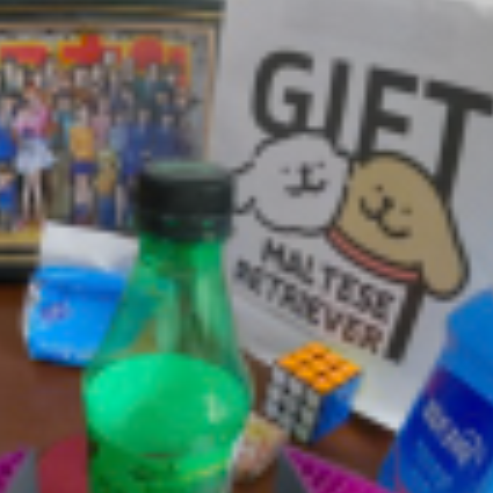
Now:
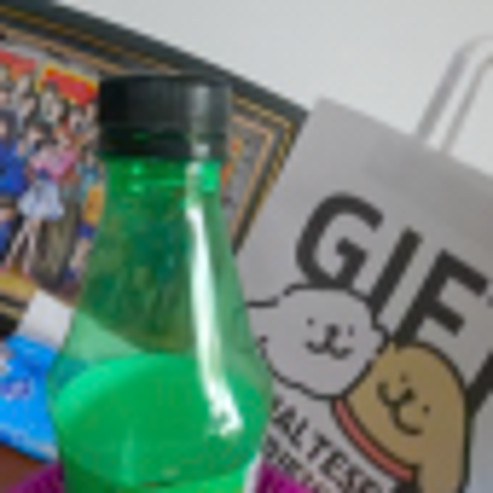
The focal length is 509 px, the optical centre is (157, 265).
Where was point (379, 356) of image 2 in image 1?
[351, 178]
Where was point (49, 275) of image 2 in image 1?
[61, 216]
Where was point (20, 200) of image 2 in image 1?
[14, 161]
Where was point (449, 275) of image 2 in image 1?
[383, 85]
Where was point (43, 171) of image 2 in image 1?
[26, 130]
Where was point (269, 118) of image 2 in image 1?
[203, 17]
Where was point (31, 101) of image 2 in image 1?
out of view
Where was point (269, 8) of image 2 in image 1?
out of view
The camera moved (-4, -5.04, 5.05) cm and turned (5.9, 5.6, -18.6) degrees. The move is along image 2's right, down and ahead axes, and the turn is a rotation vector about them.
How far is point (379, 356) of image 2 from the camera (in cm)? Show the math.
Same point in image 1: (351, 178)
Lens distortion: too large to triangulate
Depth ~ 34.6 cm
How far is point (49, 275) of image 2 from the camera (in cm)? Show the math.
Same point in image 1: (61, 216)
Lens distortion: small
Without the rotation = (61, 216) rotated by (-5.9, -5.6, 18.6) degrees = (23, 231)
Disparity in y = 231 - 275 = -44 px
Pixels from centre = 231 - 265 = -34 px
Depth = (focal length * move down - pixels from centre * move ahead) / disparity = (509 * (-5.04) - (-34) * 5.05) / (-44) = (-2565.36 - (-171.7)) / (-44) = -2393.66 / (-44) = 54.4 cm
